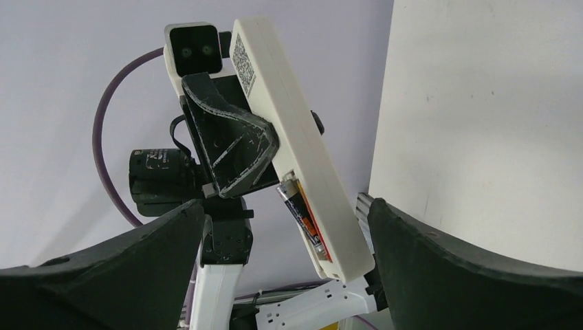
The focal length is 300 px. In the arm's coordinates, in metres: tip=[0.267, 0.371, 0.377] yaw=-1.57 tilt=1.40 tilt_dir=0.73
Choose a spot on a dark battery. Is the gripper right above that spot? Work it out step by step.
Dark battery: pixel (288, 190)
Going straight down, the gripper lands at: (305, 202)
Gap right in the picture ≈ -0.014 m
Gap up in the picture ≈ 0.004 m
Picture right, in the arm's axes = (cos(yaw), sin(yaw)) = (cos(-1.57), sin(-1.57)) = (0.001, -1.000)
Picture up, in the arm's axes = (-sin(yaw), cos(yaw)) = (1.000, 0.001)
Move = gap right * picture right + gap up * picture up = -0.014 * (0.001, -1.000) + 0.004 * (1.000, 0.001) = (0.004, 0.014) m
New position = tip + move = (0.267, 0.371) + (0.004, 0.014) = (0.271, 0.385) m
Distance to move = sqrt(0.004^2 + 0.014^2) = 0.015 m
Lined up (within 0.02 m)? 0.015 < 0.02, so yes
